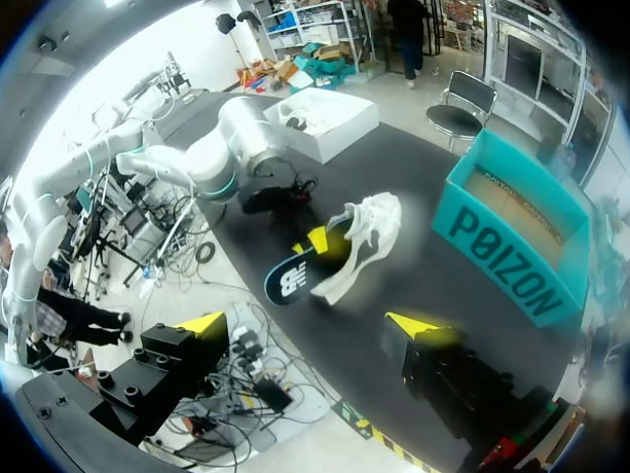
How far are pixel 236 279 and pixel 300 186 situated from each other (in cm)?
123.2

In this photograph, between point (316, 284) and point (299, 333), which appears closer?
point (316, 284)

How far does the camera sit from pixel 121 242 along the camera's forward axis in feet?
4.981

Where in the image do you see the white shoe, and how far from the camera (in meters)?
(366, 230), 0.397 meters

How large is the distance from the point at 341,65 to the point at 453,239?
3.340 metres

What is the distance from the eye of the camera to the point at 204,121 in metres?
1.199

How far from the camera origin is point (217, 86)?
360.1 cm

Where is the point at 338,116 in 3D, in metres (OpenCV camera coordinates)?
(0.090, -0.441, 0.712)

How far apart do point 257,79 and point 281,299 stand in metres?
4.958

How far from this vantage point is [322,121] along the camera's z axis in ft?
2.255

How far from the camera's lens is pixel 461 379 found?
0.168 ft

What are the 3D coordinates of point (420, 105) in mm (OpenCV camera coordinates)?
(1260, -1542, 2000)

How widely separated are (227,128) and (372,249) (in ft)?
1.269

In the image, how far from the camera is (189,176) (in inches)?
15.09

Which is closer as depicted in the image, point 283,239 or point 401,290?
point 401,290

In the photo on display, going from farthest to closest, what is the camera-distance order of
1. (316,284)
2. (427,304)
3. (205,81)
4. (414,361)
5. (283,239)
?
(205,81) → (283,239) → (427,304) → (316,284) → (414,361)

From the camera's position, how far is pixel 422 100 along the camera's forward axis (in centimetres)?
206.3

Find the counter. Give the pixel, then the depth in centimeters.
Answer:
(398,164), 58.6 centimeters

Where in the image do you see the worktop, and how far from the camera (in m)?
[418, 185], 0.530 m

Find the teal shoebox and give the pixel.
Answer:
[506,247]

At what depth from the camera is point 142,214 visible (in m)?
1.511
